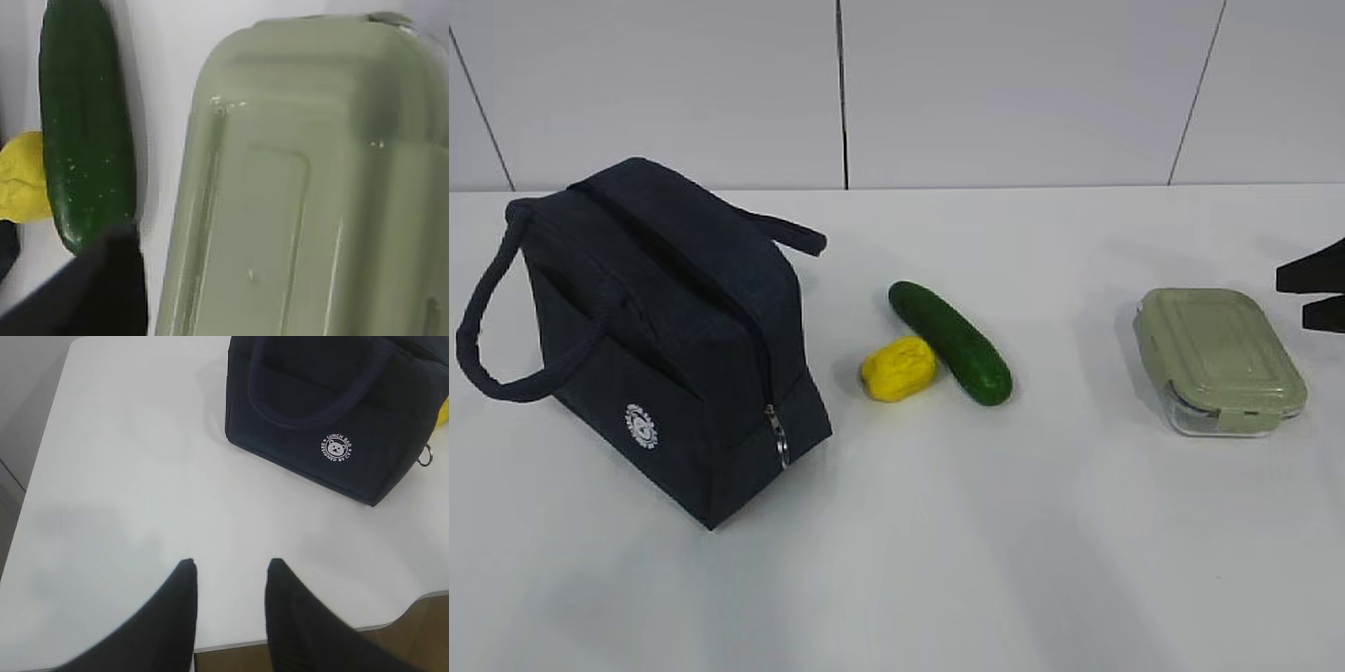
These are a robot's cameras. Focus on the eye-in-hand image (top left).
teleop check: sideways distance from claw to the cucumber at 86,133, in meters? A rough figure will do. Left 0.11 meters
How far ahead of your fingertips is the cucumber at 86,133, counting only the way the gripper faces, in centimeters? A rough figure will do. Roughly 22 centimeters
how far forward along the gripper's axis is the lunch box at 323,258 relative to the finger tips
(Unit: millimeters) Roughly 31 millimeters
